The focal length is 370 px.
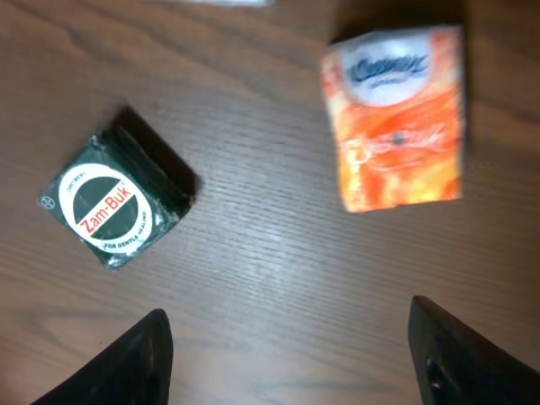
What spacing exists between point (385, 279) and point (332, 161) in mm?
82

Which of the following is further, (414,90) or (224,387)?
(224,387)

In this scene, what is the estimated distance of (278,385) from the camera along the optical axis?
11.11 inches

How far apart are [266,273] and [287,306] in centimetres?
2.9

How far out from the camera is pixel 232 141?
19.8 centimetres

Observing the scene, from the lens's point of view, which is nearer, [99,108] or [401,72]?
[401,72]

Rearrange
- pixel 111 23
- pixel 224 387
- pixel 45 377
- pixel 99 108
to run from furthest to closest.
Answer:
pixel 45 377 > pixel 224 387 > pixel 99 108 > pixel 111 23

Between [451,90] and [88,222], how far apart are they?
19.7 centimetres

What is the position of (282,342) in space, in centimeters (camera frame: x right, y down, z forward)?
(0.9, 10.0, 25.9)

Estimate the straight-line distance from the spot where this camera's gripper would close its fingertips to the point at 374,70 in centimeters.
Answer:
10.6

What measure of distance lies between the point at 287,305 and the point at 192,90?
0.482 feet

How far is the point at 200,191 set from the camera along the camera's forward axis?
0.216 m

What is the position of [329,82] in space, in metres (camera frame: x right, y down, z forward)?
(0.024, -0.049, 0.149)

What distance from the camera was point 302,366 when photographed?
26.8 centimetres

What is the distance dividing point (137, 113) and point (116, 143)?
2.1 cm

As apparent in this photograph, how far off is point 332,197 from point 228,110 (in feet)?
0.238

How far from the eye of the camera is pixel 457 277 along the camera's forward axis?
0.688 ft

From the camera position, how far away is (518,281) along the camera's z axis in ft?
0.669

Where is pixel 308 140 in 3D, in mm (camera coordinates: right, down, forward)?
(20, -33, 189)

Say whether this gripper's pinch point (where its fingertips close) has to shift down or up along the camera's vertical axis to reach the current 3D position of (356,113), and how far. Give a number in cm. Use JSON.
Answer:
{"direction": "up", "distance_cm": 7.1}

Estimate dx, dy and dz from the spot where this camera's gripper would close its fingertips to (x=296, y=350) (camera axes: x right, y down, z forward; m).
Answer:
(0.017, 0.071, 0.166)

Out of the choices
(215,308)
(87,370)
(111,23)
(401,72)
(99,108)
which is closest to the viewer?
(87,370)

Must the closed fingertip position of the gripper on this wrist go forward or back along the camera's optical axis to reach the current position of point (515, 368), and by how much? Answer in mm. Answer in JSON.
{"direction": "back", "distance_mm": 36}

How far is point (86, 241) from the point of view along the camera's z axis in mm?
218

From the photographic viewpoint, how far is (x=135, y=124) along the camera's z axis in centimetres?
20.4

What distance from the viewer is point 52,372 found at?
331 millimetres
